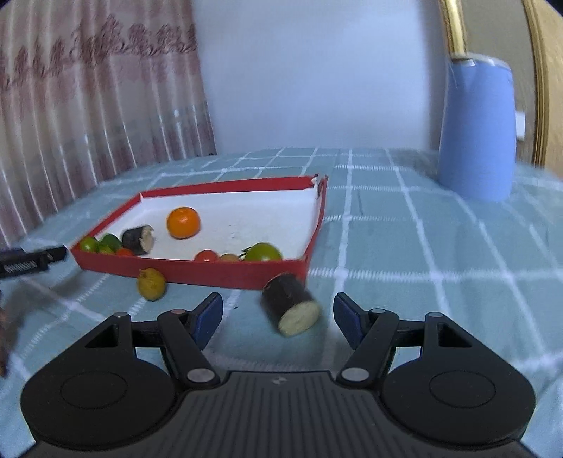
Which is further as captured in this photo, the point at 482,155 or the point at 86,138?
the point at 86,138

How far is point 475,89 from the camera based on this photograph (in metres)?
0.255

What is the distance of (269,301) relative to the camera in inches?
7.26

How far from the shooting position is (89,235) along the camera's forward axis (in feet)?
1.018

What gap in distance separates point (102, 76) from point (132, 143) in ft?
1.218

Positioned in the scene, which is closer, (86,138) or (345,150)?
(345,150)

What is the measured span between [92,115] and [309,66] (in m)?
0.966

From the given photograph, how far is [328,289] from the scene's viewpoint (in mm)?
218

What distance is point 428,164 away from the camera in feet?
1.574

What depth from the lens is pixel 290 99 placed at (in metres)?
1.081

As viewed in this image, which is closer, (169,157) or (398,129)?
(398,129)

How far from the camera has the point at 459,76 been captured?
0.265 m

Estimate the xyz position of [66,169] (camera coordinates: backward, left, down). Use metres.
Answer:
(-0.825, 0.899, -0.275)

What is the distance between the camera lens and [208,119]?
134.8 centimetres

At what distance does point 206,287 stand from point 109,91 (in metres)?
1.133

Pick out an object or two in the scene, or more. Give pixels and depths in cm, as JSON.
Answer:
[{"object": "tall blue cylinder", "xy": [477, 127], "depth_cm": 28.0}, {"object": "yellow-green fruit", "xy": [151, 284], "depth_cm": 21.9}, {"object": "red tray", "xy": [225, 186], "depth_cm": 39.3}]

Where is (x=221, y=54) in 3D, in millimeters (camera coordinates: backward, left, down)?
(-1106, 293, -927)

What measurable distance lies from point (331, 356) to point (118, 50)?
1.305 metres
